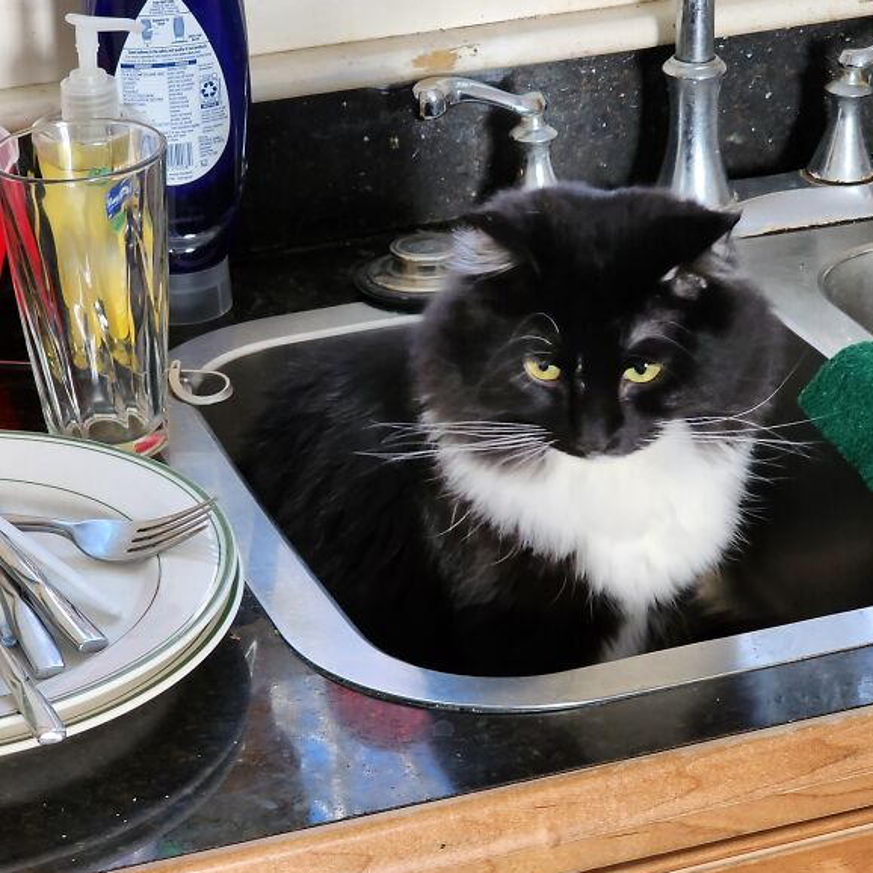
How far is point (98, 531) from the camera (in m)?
0.88
